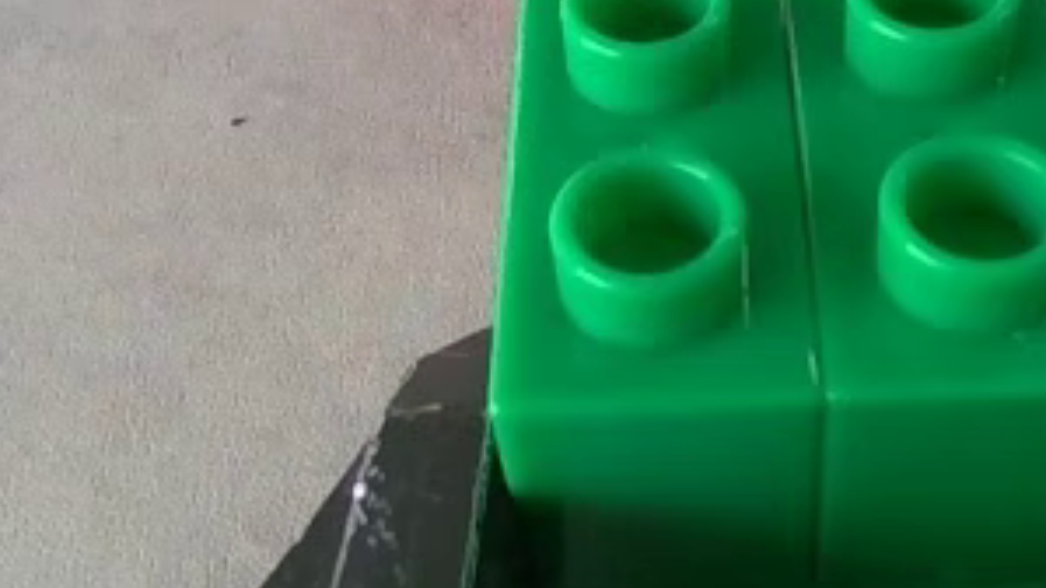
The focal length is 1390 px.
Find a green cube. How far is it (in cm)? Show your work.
Position in the image: (659, 327)
Endpoints: (502, 271), (809, 271)
Apparent size = 809 - 502 = 307 px
Real size ~ 1.7 cm
Distance = focal length * real size / apparent size = 1390 * 1.7 / 307 = 7.7 cm
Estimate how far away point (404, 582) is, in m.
0.069
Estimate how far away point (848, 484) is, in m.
0.074
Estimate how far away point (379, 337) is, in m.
0.104
